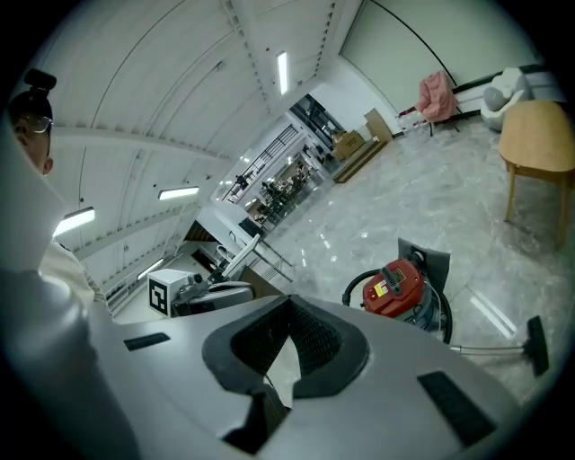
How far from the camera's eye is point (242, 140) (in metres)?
3.231

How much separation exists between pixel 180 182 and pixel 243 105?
2140 millimetres

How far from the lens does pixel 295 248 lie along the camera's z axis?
2.684 m

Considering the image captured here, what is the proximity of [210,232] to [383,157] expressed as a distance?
5.532 m

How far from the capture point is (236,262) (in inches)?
64.38

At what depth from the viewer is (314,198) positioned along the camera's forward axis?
14.068 ft

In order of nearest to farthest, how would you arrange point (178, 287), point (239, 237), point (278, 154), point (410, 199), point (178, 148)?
point (178, 287) → point (410, 199) → point (178, 148) → point (239, 237) → point (278, 154)

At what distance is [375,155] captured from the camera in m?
2.994

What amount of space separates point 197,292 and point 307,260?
6.146 feet

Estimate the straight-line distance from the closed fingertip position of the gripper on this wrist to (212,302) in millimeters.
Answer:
137

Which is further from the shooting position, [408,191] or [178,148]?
[178,148]

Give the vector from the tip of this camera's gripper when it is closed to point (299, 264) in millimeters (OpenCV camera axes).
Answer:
(176, 496, 1968)

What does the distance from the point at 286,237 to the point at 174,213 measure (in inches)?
123.73

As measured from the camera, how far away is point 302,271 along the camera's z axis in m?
1.867

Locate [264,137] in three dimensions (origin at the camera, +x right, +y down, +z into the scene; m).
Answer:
(-1.082, -4.145, 5.372)

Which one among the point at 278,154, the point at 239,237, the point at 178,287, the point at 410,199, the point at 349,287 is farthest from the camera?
the point at 278,154

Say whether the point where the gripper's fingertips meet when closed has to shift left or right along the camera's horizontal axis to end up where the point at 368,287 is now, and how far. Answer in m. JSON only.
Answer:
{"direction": "right", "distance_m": 0.359}

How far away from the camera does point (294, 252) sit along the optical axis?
2.603 m

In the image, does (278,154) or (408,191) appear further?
(278,154)

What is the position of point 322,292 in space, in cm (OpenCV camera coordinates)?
(34.0, 64.4, 129.6)

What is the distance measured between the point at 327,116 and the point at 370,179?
184.93 inches

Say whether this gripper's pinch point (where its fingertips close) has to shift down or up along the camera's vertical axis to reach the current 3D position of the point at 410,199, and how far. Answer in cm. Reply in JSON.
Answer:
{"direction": "up", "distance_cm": 37.5}

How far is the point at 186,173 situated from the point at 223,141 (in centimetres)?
111.0

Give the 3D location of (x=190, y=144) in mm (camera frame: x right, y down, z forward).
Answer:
(-1792, -1563, 1934)

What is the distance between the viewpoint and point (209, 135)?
2.148 metres

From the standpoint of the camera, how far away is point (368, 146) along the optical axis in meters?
3.326

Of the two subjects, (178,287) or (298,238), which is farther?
(298,238)
